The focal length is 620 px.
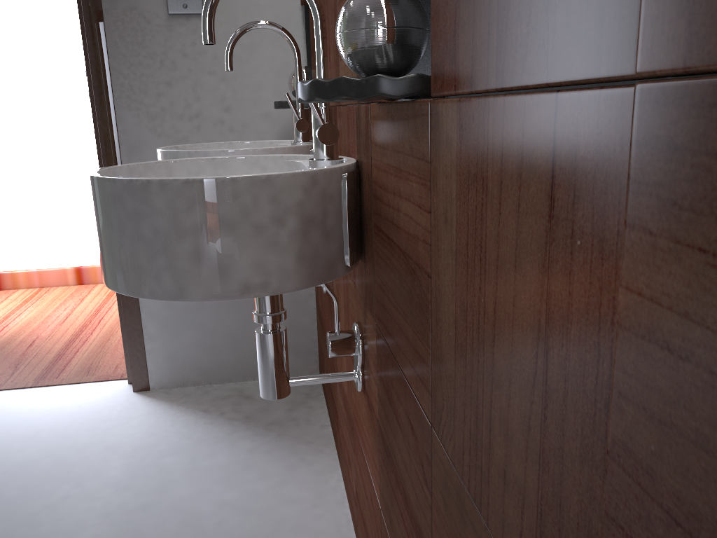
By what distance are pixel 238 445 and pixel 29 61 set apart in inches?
103

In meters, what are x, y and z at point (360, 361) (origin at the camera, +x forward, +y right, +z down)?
(1.07, 0.00, 0.16)

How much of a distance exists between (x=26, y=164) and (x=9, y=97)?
1.17 feet

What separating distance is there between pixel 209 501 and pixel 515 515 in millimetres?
1323

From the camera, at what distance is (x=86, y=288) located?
140 inches

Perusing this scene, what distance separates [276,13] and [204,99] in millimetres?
354

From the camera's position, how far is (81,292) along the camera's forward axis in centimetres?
347

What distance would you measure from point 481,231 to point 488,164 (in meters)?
0.05

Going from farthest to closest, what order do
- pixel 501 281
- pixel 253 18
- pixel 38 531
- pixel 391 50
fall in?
pixel 253 18, pixel 38 531, pixel 391 50, pixel 501 281

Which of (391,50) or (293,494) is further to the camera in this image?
(293,494)

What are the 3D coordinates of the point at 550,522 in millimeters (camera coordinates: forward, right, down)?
(355, 110, 145)

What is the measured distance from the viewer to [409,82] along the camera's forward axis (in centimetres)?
59

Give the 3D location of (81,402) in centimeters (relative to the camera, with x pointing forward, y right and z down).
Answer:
(214, -95, 46)

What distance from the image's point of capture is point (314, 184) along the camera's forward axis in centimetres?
86

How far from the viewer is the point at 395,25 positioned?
0.64 m

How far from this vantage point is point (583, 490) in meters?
0.31

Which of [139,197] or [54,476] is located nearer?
[139,197]

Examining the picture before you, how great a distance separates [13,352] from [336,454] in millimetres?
1627

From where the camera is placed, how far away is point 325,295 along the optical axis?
175cm

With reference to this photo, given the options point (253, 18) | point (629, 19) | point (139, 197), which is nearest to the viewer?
point (629, 19)

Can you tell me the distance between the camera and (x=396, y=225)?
0.73 m

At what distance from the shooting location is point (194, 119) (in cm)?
201

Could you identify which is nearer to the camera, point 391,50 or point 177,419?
point 391,50
